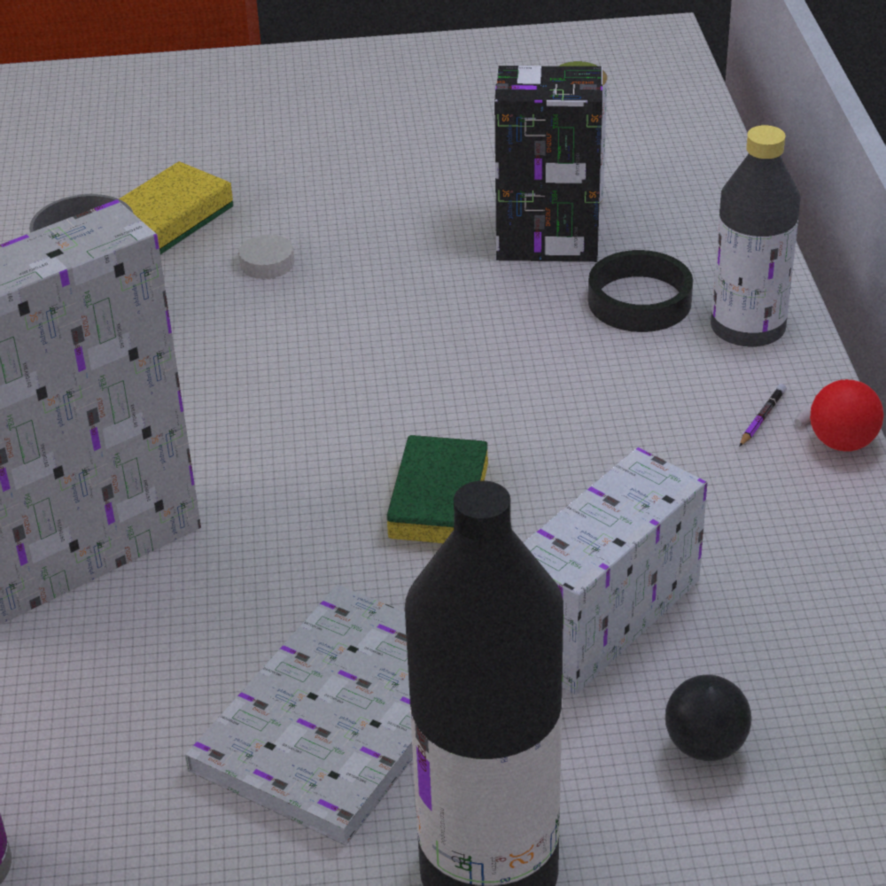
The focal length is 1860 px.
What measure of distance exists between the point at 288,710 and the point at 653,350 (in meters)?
0.504

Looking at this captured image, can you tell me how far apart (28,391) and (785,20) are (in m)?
0.938

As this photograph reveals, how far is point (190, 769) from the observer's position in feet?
4.084

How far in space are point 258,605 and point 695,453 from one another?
0.373m

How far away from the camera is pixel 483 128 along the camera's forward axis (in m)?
1.879

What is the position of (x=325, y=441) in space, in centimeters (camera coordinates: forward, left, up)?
(150.6, 9.5, 0.1)

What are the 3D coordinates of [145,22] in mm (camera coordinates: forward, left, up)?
(2234, 356, 504)

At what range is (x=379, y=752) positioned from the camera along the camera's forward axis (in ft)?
4.037

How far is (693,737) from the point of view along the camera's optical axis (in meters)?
1.208

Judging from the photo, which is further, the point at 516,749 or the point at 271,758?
the point at 271,758

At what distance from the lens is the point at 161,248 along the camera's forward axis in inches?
67.61

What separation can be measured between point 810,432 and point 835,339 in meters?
0.130

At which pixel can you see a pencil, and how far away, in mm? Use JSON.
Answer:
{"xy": [763, 413], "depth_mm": 1507}

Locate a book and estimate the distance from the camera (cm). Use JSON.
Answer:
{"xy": [320, 720], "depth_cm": 125.3}

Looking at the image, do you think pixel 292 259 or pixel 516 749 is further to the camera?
pixel 292 259

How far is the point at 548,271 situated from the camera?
5.518ft

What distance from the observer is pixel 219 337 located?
1.619 meters

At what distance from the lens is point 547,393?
1546mm
